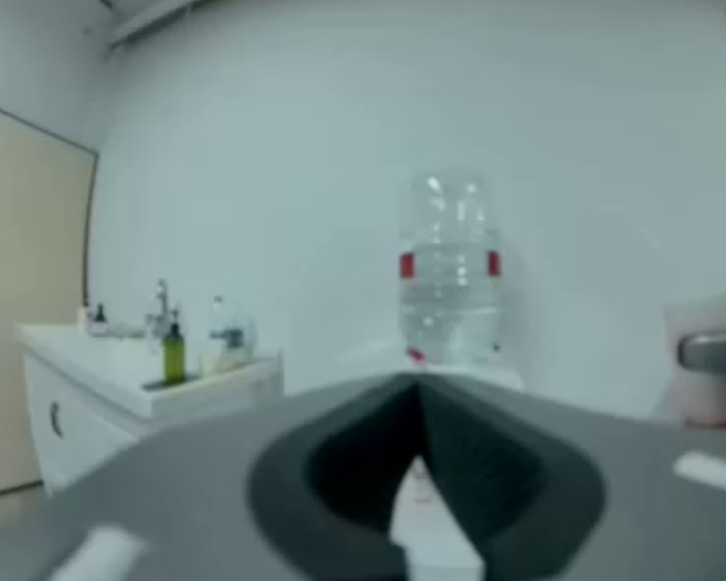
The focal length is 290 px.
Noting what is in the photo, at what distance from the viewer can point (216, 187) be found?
111.2 cm

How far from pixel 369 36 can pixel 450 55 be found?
377mm

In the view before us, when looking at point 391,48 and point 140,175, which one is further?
point 140,175

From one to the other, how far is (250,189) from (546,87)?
120.2 cm

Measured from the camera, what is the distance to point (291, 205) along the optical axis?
1018mm

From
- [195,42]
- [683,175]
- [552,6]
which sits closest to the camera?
[683,175]

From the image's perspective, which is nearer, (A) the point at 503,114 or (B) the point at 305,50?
(A) the point at 503,114

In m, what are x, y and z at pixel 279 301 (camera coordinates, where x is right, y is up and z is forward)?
(-0.280, -0.040, 1.012)

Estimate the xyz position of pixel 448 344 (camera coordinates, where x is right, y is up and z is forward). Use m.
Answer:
(0.173, -0.116, 0.602)

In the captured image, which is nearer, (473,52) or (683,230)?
(683,230)

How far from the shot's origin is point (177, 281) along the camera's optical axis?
1138mm

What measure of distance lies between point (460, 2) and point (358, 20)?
0.48m

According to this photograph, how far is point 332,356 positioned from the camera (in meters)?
0.96

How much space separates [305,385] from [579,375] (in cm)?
85.9

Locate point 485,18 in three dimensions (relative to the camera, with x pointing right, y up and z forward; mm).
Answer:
(492, 1149, 854)

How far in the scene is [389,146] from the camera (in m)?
0.94

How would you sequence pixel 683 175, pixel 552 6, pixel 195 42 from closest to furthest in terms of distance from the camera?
pixel 683 175
pixel 552 6
pixel 195 42

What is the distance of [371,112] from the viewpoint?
0.96 m

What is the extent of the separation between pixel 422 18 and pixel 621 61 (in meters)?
0.90

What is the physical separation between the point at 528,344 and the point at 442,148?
69.6 cm

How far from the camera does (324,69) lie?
1.02 meters

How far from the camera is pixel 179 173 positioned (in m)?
1.18

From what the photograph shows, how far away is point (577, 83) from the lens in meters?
0.76
